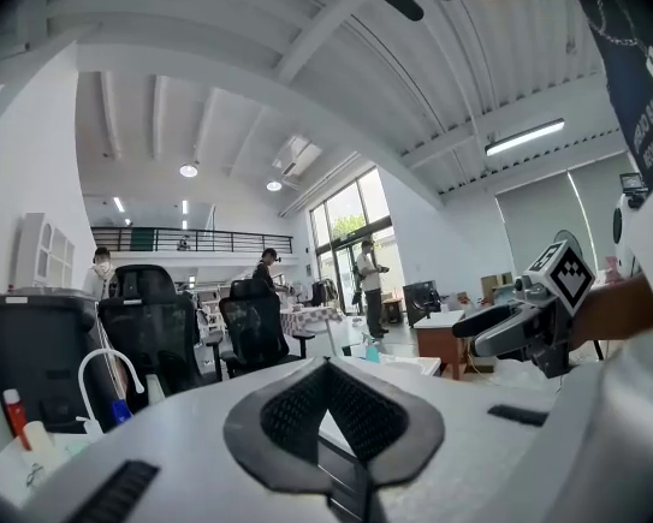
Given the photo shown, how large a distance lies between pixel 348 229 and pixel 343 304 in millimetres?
2557

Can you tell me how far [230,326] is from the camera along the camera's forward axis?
128.4 cm

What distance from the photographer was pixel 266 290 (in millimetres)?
1576

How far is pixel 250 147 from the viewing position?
5.219 meters

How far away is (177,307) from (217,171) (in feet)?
24.764

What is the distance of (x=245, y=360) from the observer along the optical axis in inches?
49.05

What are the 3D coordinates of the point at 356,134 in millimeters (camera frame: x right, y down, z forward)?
(294, -1242, 1566)

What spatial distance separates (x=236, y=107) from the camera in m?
3.793

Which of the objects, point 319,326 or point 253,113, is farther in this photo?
point 253,113

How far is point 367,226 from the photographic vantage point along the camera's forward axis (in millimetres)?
5455

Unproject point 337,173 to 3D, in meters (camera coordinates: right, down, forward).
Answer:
(0.355, -2.851, 5.598)

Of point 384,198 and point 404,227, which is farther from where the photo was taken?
point 384,198

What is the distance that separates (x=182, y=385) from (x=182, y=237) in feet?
21.309

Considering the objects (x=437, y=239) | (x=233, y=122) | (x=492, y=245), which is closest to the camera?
(x=492, y=245)

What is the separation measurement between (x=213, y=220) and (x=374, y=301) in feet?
20.581

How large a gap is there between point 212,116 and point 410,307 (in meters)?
7.078

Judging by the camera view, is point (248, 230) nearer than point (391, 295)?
No

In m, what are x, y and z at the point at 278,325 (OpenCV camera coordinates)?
(-0.422, 0.560, 1.511)

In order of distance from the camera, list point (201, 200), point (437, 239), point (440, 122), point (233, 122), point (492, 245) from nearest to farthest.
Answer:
point (440, 122) < point (492, 245) < point (437, 239) < point (233, 122) < point (201, 200)

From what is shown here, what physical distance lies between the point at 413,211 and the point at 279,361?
4.373 meters

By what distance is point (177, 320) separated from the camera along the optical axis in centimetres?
67.1

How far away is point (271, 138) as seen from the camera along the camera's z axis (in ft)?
16.538

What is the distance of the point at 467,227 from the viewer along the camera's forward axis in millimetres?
3341
